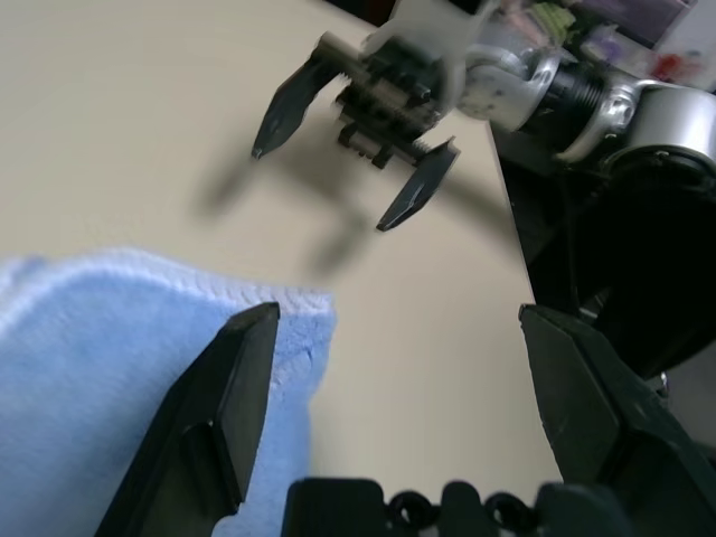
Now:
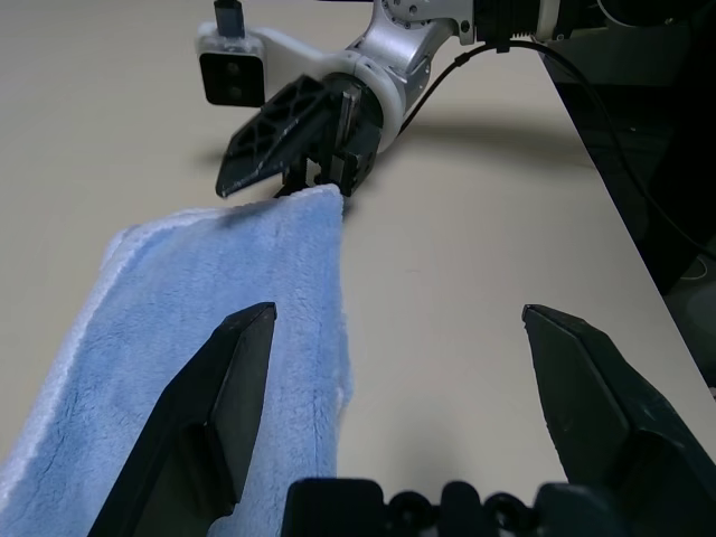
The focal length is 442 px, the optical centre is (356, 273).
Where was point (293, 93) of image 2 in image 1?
moved
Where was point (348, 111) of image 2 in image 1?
moved
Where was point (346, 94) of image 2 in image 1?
moved
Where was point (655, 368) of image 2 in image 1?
out of view
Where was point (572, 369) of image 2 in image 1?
on the gripper
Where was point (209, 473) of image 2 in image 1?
on the gripper
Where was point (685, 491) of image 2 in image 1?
on the gripper
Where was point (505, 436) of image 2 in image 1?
out of view
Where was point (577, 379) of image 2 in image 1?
on the gripper
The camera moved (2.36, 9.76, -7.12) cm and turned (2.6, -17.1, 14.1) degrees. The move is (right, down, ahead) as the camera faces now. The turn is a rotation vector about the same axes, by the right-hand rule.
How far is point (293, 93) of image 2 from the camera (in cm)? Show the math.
Match in image 1: it moved, so can't triangulate
Depth by eye ≈ 24.3 cm
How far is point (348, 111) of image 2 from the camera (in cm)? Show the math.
Match in image 1: it moved, so can't triangulate
Depth by eye ≈ 25.3 cm
